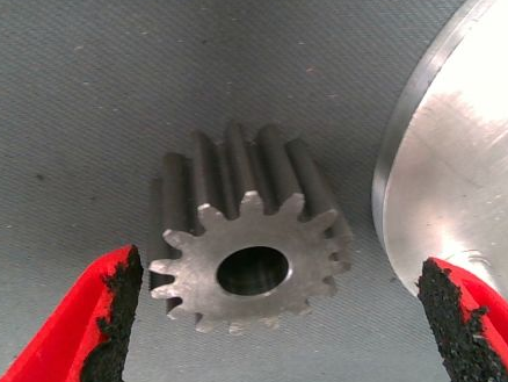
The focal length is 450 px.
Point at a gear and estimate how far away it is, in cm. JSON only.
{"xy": [251, 232], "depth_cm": 8.4}
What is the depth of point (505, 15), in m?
0.088
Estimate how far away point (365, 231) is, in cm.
12.4
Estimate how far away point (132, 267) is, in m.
0.101
